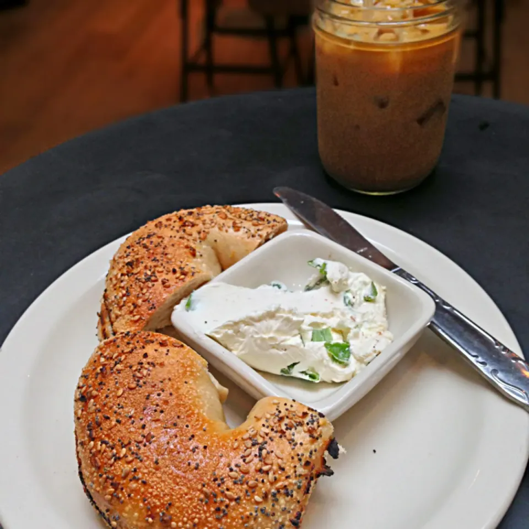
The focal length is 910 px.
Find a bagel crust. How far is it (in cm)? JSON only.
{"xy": [177, 262], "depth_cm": 40.2}
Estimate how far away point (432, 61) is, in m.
0.432
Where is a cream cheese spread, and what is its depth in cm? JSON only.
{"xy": [297, 323], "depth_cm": 37.8}
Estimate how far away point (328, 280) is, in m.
0.396
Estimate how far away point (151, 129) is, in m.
0.573
